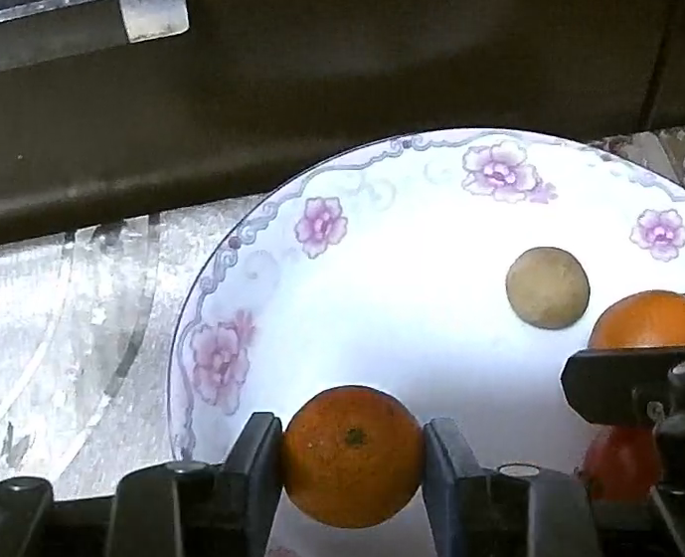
Q1. distance camera the surface at (x=273, y=115)
A1. 24.7 centimetres.

Q2. Which one is more distant from the lens: the surface at (x=143, y=308) or the surface at (x=434, y=432)?
A2. The surface at (x=143, y=308).

Q3. Along the viewing direction, how far away is the surface at (x=270, y=485)?
A3. 13.1 centimetres.

Q4. Distance from the surface at (x=273, y=115) to the surface at (x=77, y=31)?
A4. 8.0 centimetres.

Q5. Tell me the distance from the viewpoint to the surface at (x=77, y=31).
A5. 18.5 centimetres.

